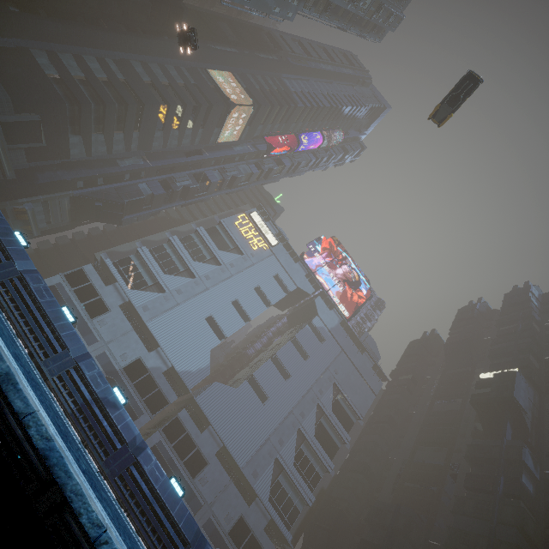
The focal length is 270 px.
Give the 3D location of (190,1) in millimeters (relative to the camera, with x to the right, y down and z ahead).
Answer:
(-19233, -62829, 63125)

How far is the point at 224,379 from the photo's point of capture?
71.8 meters

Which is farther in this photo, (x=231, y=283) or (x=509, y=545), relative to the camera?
(x=231, y=283)

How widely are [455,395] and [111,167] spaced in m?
74.5

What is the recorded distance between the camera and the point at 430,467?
44062mm

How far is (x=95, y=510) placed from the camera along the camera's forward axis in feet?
8.11

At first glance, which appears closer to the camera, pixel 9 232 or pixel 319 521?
pixel 9 232

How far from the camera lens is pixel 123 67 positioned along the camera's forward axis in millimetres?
39219

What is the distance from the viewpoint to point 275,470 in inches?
1671

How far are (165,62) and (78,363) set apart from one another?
48823 millimetres

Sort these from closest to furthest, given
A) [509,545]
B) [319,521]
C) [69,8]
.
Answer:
1. [509,545]
2. [69,8]
3. [319,521]

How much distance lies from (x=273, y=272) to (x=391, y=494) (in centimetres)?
4390

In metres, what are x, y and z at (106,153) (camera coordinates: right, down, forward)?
(-25.22, -18.25, 41.28)

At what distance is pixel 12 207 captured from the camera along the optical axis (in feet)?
115

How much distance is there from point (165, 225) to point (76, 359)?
5706 cm

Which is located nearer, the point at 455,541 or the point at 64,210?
the point at 455,541

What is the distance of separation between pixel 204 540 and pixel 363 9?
7046 cm

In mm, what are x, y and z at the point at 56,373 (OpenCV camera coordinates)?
(-11395, 5172, 14328)

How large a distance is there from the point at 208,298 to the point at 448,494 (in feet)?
153

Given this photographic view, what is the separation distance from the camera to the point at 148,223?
6538 centimetres

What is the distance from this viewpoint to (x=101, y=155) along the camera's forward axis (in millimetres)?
40906

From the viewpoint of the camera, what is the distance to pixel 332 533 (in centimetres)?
4200

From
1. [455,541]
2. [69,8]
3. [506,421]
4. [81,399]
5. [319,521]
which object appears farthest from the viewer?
[319,521]
